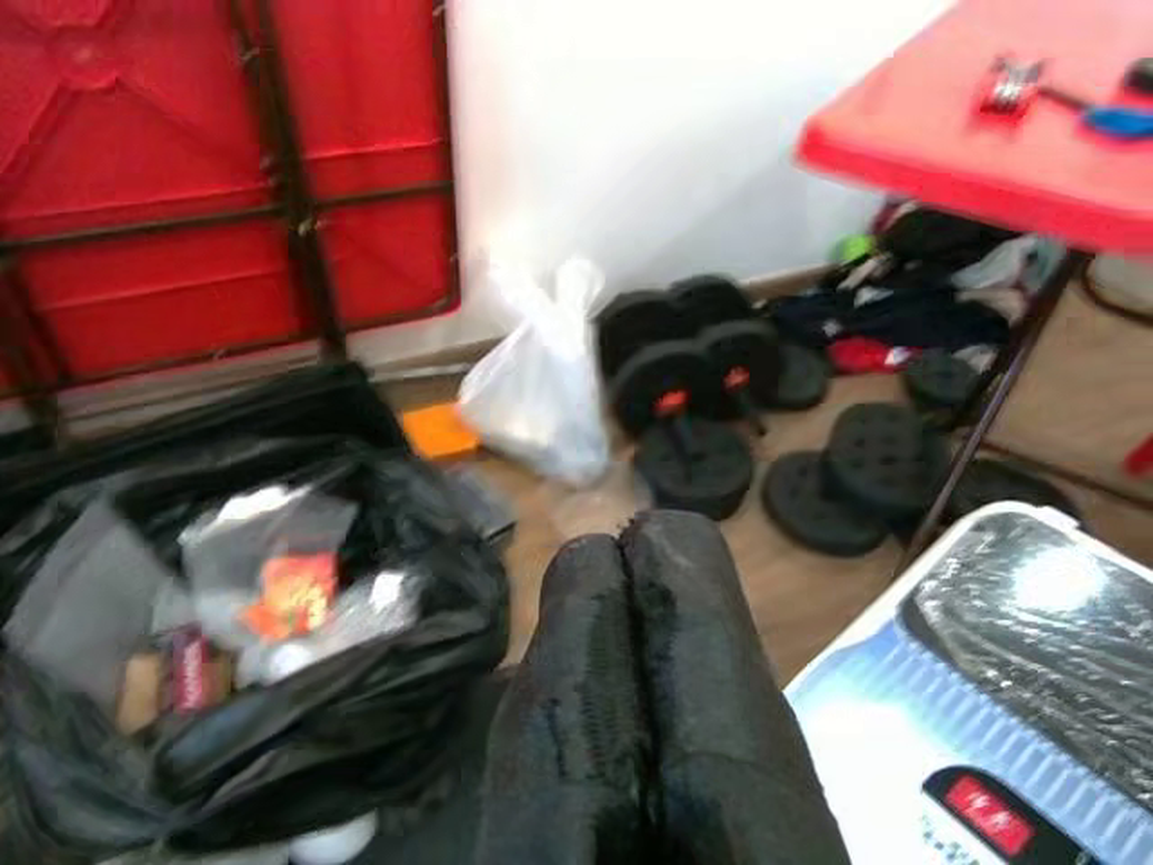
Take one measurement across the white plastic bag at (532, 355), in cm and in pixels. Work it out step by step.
Actual span: about 31.2 cm
Edges: (530, 275), (535, 470)
Span in pixels = sqrt((535 - 530)^2 + (470 - 275)^2) = 195 px
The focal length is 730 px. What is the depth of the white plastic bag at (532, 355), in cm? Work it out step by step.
Depth = focal length * actual span / span in pixels = 730 * 31.2 / 195 = 116.8 cm
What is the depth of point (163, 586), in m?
0.804
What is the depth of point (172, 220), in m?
0.940
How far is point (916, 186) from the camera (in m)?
0.528
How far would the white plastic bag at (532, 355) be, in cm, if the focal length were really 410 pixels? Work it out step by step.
Depth = focal length * actual span / span in pixels = 410 * 31.2 / 195 = 65.6 cm
